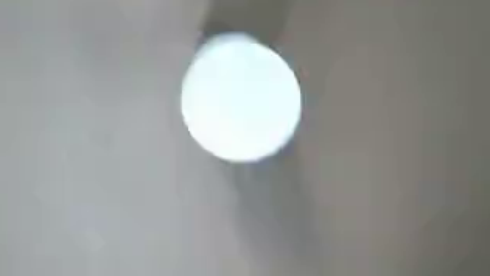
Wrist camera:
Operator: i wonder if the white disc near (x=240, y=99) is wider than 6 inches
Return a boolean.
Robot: false
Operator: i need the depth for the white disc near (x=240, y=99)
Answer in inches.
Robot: roughly 11.9 inches
